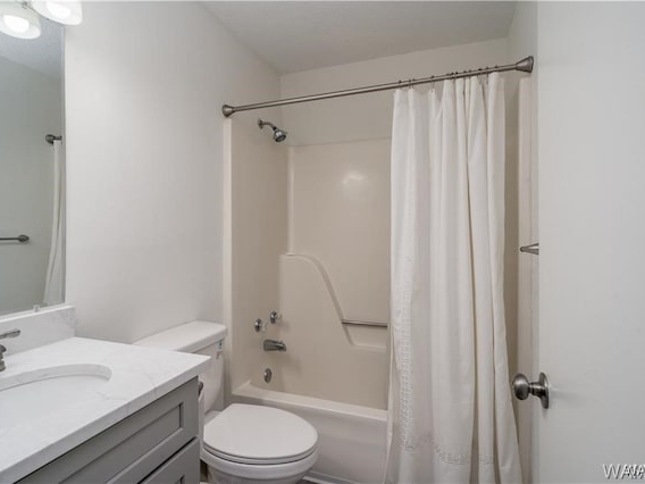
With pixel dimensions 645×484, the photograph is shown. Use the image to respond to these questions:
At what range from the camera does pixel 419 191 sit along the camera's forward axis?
154cm

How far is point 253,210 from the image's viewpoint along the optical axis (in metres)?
2.11

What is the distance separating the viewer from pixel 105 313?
1.19 meters

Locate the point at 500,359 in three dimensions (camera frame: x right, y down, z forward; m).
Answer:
(0.72, 0.48, 1.36)

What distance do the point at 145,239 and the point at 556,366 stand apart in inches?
55.5

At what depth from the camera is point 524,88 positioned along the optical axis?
4.71 feet

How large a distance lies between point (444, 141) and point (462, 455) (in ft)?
4.36

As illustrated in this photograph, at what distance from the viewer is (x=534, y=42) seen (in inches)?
54.1

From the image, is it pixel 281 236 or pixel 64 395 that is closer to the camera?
pixel 64 395

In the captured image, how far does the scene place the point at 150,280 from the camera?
138 cm

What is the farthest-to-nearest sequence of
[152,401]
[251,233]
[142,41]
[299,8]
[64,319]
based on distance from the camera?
[251,233] > [299,8] > [142,41] > [64,319] > [152,401]

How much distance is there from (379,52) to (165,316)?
207 cm

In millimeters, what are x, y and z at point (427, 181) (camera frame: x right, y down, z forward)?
(489, -284, 1559)

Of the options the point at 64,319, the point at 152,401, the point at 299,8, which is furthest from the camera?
the point at 299,8

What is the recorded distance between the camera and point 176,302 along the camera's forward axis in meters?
1.52

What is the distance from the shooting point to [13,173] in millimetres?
939

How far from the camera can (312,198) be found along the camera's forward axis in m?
2.52

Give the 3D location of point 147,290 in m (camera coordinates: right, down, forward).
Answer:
(-0.74, 0.20, 1.37)

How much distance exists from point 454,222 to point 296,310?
1.28 metres

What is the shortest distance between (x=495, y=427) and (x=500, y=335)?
0.38 m

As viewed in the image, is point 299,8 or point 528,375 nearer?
point 528,375

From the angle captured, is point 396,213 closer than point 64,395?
No

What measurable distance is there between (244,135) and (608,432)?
1992 millimetres
